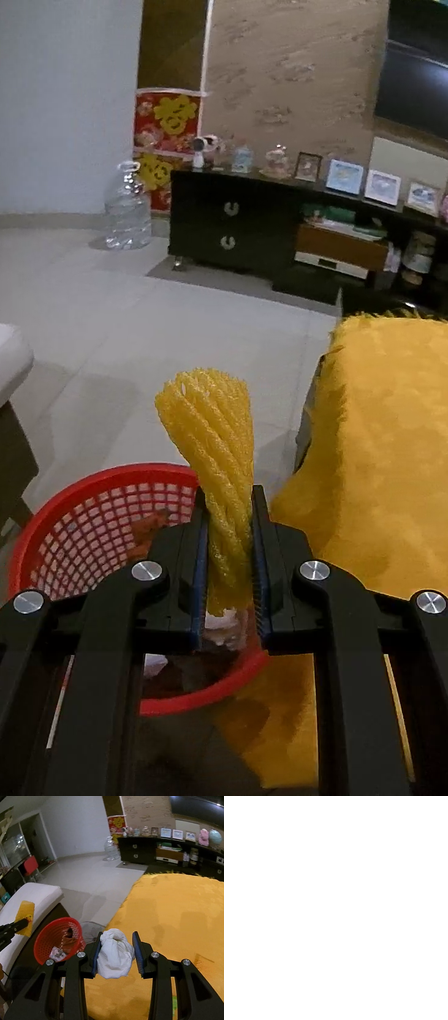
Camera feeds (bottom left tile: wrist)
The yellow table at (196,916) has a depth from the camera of 26.6 cm.
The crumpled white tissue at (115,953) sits 8.1 cm from the camera.
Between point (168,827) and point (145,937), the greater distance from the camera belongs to point (168,827).
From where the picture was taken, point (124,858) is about 138.2 cm away.
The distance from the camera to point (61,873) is 198.0 cm.
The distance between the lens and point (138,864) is 142.1 cm.
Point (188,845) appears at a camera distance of 78.0 cm.
